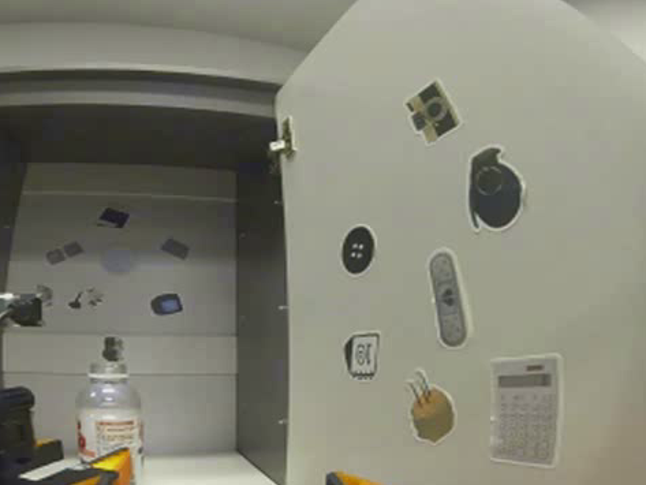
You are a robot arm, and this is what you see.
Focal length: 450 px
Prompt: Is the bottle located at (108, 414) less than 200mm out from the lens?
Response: Nope.

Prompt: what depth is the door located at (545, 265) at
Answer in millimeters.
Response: The door located at (545, 265) sits about 176mm away.

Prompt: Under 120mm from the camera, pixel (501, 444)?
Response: Nope.

